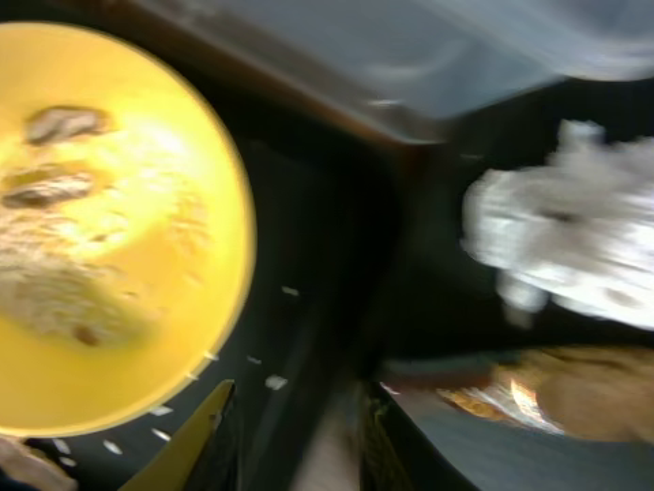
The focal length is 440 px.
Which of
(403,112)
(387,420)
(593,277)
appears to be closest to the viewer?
(387,420)

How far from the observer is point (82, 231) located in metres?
0.162

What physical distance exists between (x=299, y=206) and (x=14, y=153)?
0.107m

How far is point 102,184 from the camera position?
0.161 meters

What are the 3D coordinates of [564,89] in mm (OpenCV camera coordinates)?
(103, -67, 196)

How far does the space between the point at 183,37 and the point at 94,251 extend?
91mm

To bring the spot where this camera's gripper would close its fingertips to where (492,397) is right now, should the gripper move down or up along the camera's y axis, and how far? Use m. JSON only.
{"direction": "down", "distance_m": 0.019}

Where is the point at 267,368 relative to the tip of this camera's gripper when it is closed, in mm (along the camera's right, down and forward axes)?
(-19, 18, 89)

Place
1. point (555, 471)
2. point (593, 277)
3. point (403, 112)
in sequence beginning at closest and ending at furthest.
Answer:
point (593, 277) < point (403, 112) < point (555, 471)

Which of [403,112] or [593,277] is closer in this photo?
[593,277]

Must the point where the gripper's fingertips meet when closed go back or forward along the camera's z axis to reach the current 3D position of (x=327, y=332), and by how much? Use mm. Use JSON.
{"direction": "forward", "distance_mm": 92}

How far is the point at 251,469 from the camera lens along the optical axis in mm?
186

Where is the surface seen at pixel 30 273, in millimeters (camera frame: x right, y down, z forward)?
(-112, 11, 161)

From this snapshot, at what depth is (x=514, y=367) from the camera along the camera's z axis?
16.1 centimetres

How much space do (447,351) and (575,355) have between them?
5.2 cm

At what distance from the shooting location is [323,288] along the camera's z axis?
18.5 centimetres

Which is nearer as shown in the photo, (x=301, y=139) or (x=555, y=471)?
(x=301, y=139)

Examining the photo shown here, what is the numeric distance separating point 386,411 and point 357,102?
0.137 m

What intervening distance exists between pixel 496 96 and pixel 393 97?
1.79 inches

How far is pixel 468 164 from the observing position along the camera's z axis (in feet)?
0.626

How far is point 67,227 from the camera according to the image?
161 millimetres

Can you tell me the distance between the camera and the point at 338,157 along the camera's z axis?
18.3cm

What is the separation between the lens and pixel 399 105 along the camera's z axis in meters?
0.184

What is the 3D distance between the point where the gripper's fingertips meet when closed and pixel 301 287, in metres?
0.091

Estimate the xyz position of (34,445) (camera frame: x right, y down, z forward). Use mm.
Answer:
(-119, 82, 173)

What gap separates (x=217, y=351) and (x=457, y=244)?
111mm

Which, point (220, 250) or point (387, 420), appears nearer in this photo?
point (387, 420)
